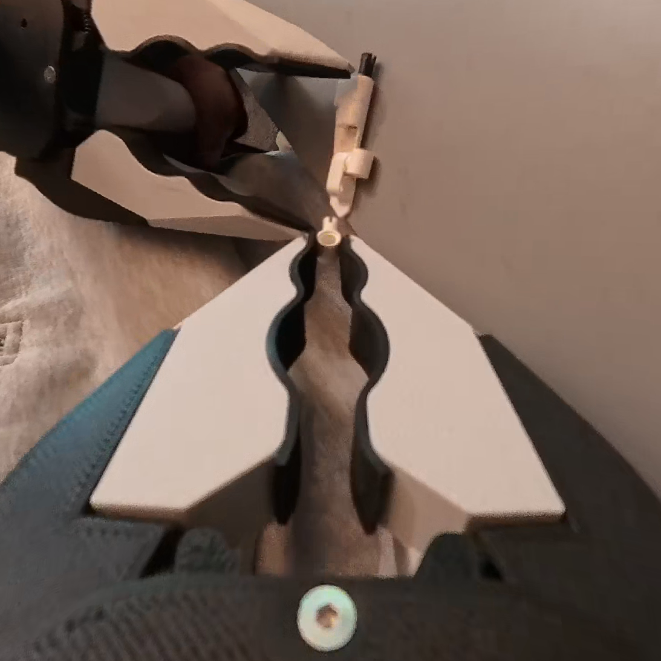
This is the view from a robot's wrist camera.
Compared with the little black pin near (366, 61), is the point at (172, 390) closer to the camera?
Yes.

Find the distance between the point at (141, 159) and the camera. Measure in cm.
17.7cm.

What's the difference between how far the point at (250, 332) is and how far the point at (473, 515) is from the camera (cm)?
2.8cm.

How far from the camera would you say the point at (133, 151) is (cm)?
17.6cm.

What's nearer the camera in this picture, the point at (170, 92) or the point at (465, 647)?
The point at (465, 647).

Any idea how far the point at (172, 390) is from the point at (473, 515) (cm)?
5.0cm.

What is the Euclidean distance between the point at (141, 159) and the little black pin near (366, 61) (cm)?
9.0cm.

